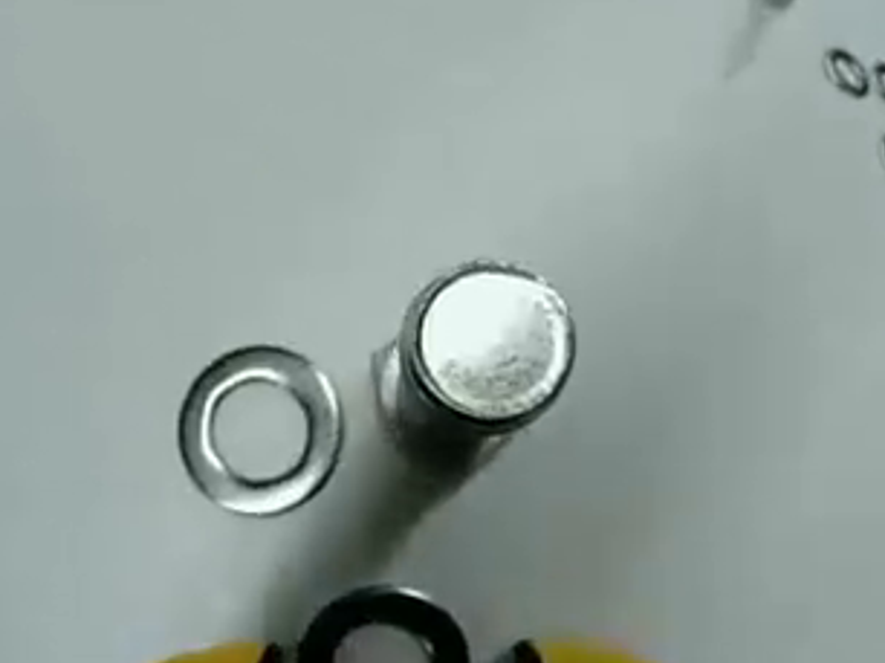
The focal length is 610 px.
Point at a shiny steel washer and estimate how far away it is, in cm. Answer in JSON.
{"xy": [276, 366], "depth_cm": 13.1}
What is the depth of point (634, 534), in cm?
12.6
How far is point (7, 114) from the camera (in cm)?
14.2
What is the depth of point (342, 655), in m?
0.12
